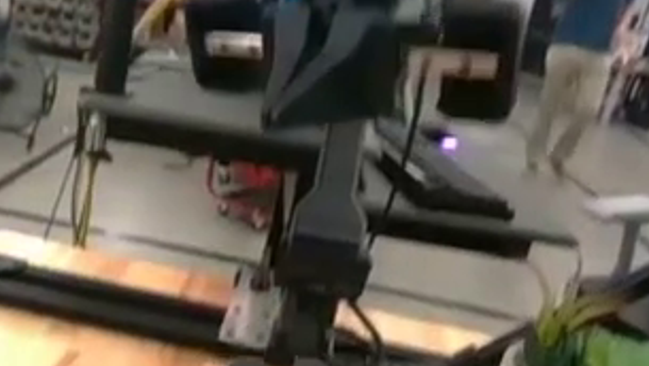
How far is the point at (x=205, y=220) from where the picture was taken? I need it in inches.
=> 151.0 in
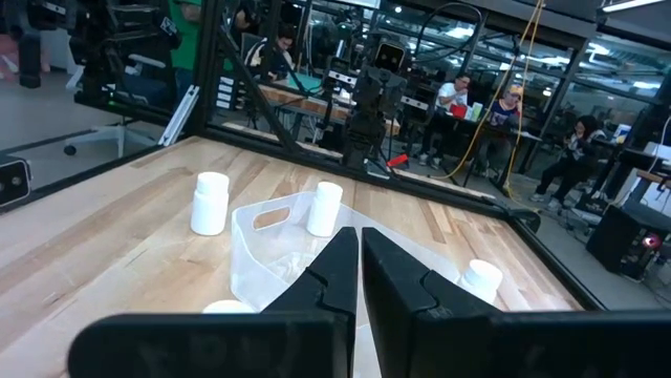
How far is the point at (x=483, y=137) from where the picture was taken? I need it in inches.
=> 165.7 in
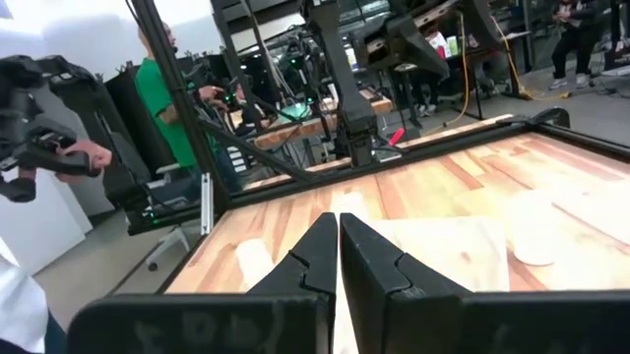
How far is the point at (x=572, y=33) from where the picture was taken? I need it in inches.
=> 144.4 in
